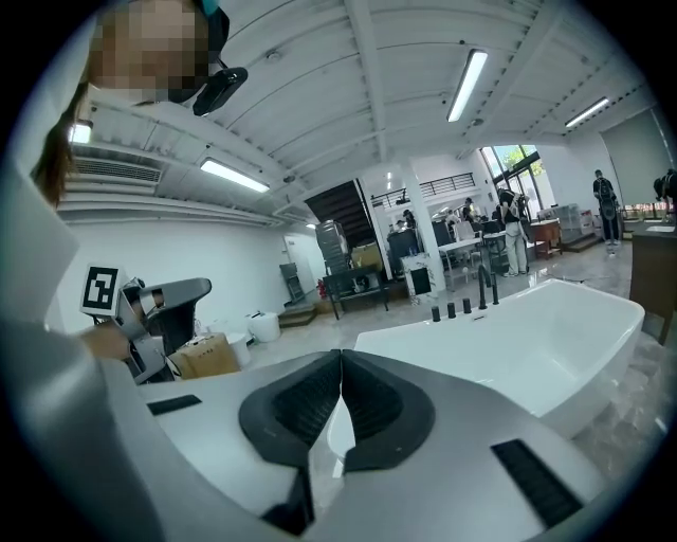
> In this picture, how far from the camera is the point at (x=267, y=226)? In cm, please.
406.4 cm.
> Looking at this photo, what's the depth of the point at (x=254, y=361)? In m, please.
2.077 m.
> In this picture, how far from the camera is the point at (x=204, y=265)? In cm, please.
238.6 cm.
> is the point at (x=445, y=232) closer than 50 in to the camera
No.
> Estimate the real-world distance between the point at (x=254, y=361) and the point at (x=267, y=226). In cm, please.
338.9 cm.
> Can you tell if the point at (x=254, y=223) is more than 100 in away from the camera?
Yes.
